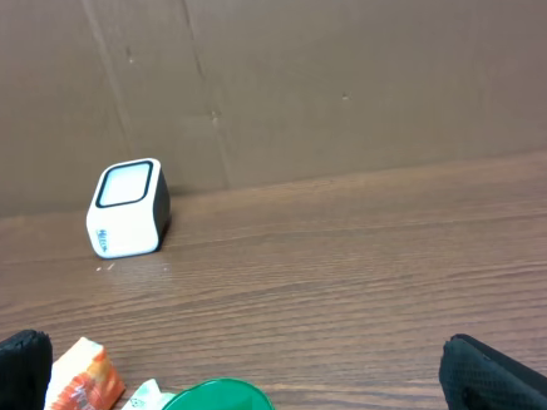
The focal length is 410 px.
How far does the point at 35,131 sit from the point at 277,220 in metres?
0.441

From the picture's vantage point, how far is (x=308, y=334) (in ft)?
1.133

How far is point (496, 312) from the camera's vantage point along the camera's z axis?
13.08 inches

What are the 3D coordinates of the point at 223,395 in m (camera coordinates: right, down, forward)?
(-0.025, 0.097, 0.205)

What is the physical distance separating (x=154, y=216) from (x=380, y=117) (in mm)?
338

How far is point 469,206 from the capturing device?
0.482 metres

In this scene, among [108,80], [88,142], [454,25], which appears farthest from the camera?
[88,142]

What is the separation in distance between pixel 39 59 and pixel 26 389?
649mm

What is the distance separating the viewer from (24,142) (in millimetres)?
662

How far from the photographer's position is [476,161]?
584 mm

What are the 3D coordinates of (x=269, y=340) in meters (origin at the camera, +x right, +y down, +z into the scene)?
(-0.004, 0.115, 0.346)

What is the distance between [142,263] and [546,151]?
0.558m

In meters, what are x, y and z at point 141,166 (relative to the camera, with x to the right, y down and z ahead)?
(-0.185, -0.054, 0.556)

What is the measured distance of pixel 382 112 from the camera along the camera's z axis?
57.7cm

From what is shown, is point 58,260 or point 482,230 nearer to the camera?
point 482,230

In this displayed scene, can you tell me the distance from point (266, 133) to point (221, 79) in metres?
0.102

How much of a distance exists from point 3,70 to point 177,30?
0.977 feet

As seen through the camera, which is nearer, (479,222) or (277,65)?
(479,222)

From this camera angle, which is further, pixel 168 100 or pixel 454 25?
pixel 168 100

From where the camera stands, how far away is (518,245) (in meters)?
0.403

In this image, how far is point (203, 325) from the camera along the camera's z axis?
0.376m

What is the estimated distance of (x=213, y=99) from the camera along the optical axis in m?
0.594

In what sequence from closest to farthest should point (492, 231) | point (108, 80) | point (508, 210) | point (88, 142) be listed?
1. point (492, 231)
2. point (508, 210)
3. point (108, 80)
4. point (88, 142)
